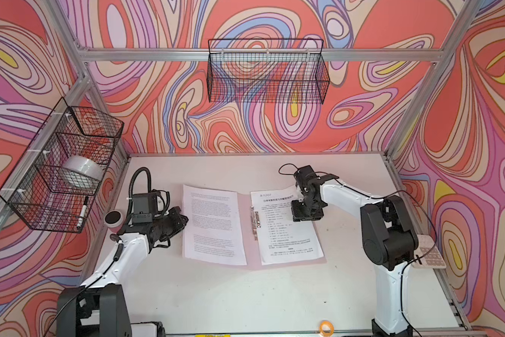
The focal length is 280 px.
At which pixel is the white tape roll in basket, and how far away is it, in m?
(84, 172), 0.739 m
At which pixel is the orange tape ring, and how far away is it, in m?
(324, 323), 0.792 m
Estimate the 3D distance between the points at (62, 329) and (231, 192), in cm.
71.8
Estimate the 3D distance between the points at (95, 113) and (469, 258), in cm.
120.7
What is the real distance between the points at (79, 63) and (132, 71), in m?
0.163
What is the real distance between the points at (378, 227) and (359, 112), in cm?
71.3
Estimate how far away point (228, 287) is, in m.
0.871
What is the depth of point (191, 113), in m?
1.124
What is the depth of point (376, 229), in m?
0.563
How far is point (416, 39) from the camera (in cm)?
92.4
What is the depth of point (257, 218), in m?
1.012
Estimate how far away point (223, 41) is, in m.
0.919
